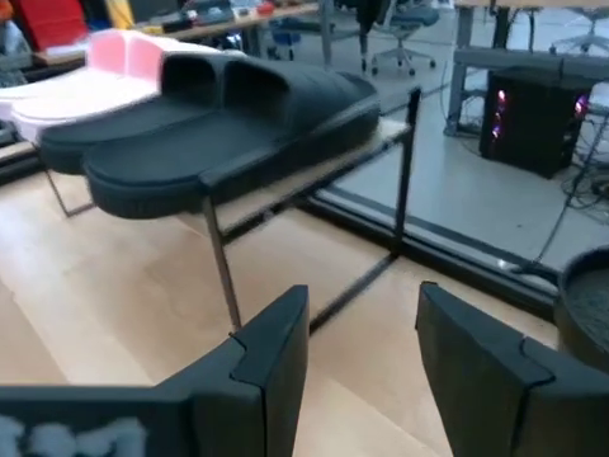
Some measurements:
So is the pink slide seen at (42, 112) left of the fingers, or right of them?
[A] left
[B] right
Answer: A
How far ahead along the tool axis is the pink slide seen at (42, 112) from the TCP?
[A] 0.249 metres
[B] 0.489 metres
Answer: A
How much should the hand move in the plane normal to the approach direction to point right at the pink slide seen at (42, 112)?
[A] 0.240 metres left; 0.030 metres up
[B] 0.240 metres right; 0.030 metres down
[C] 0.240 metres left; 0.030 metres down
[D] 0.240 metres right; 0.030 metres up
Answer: A
